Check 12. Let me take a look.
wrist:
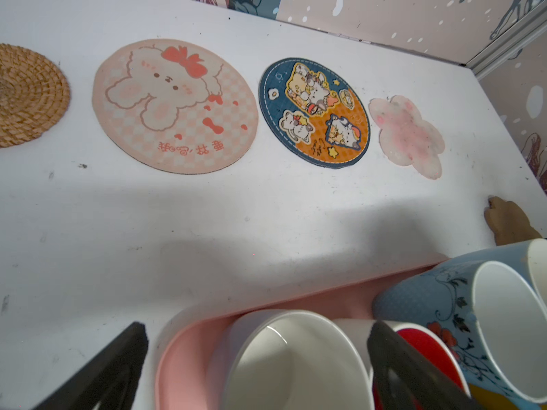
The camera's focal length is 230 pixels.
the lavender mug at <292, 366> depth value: 8 in
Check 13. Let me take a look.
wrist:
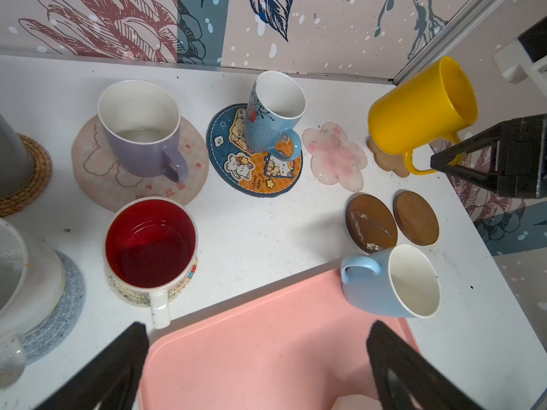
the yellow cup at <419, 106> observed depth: 11 in
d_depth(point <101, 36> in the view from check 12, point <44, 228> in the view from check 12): 3 in
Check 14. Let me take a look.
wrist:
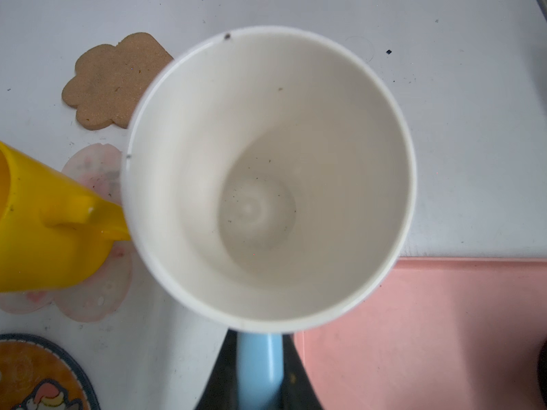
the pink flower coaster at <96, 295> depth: 7 in
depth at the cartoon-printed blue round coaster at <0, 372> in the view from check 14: 6 in
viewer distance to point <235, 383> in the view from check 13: 11 in
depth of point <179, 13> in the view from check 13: 15 in
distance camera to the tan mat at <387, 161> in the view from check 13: 21 in
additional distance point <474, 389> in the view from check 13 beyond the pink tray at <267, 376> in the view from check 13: 5 in
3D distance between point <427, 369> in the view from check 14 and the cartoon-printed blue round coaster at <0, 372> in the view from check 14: 13 in
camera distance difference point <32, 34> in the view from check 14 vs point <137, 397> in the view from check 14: 4 in
